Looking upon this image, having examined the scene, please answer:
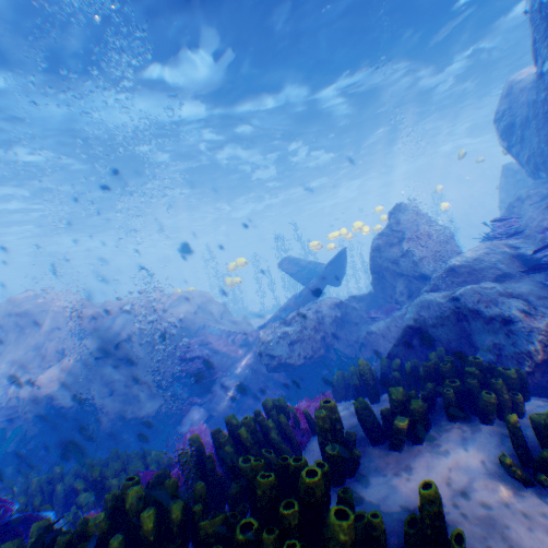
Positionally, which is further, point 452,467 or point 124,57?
point 124,57

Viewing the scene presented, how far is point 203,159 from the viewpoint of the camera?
2449 centimetres

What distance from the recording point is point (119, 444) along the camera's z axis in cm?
1165

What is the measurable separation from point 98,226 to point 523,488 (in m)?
40.6

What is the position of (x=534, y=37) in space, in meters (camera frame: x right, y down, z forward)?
(6.40, -5.81, 7.73)

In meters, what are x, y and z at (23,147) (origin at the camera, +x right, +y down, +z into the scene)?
(-12.38, -6.36, 18.11)

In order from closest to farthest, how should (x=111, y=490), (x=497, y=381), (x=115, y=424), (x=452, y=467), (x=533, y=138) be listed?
(x=452, y=467)
(x=497, y=381)
(x=111, y=490)
(x=533, y=138)
(x=115, y=424)

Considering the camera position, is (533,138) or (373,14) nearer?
(533,138)

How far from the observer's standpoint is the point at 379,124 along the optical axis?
79.9 feet

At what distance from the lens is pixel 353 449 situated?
3553 mm

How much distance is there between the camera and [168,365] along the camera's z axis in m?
11.8

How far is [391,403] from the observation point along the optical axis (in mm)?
3911

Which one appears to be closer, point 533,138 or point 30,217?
point 533,138

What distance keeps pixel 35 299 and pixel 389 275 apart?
51.3 ft

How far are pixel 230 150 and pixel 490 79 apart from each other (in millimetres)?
17305

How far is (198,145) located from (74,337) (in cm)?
1315

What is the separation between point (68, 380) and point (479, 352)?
38.6 feet

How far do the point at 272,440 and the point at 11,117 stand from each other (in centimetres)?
1795

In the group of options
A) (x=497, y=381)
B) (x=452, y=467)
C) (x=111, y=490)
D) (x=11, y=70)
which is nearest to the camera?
(x=452, y=467)

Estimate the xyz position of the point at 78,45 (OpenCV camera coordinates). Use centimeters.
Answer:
(-651, -770, 1180)

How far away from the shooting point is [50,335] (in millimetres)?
15399

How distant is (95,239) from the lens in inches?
1720

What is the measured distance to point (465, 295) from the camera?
18.6ft
